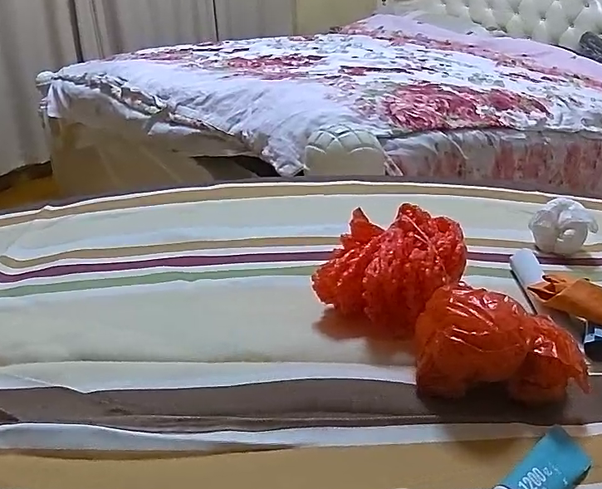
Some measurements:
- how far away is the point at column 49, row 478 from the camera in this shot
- 6.1in.
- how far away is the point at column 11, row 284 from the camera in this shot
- 11.3in.
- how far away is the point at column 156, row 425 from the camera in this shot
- 7.2in.
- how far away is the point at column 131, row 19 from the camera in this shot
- 99.9in.
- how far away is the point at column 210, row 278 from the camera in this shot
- 11.2in.
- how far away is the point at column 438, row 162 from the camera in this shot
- 27.5in.
